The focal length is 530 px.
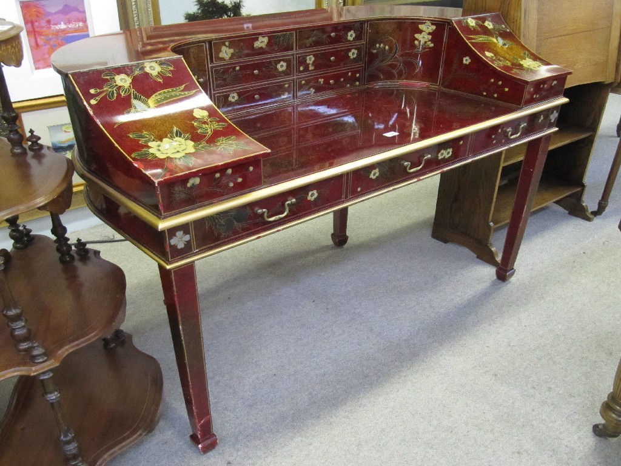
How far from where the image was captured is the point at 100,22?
8.09ft

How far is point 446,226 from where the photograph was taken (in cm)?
267

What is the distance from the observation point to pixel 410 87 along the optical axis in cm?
205

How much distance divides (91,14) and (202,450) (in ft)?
6.46

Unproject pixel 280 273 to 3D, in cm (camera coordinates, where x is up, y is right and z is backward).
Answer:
(-19, -14, -247)

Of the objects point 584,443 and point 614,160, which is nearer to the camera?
point 584,443

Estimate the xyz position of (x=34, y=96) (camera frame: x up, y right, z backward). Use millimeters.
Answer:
(618, -1246, -2408)

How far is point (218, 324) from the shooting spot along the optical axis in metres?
2.14

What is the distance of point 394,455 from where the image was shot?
1595 mm

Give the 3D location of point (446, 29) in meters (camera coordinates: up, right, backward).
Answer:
(0.74, 0.49, -1.93)

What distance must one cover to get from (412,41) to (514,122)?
499 millimetres

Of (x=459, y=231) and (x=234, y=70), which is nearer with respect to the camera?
(x=234, y=70)

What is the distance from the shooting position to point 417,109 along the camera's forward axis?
71.0 inches

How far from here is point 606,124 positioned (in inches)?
170

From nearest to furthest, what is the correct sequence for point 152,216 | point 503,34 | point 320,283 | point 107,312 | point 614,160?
point 152,216
point 107,312
point 503,34
point 320,283
point 614,160

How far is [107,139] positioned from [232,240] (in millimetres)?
364

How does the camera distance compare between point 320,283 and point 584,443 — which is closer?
point 584,443

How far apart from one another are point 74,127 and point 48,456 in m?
0.90

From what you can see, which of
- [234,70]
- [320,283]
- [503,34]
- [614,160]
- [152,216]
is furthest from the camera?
[614,160]

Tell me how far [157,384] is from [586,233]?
7.48 ft

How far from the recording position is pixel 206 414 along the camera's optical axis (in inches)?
60.9

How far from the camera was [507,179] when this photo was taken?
109 inches

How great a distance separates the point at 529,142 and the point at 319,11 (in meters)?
0.98
